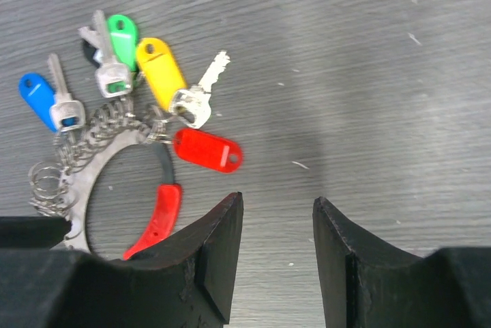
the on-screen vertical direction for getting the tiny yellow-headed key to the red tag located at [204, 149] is down
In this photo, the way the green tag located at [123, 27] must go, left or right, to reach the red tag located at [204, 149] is right.
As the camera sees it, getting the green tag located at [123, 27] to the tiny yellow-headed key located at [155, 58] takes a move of 22 millimetres to the right, 21 millimetres down and 3 millimetres back.
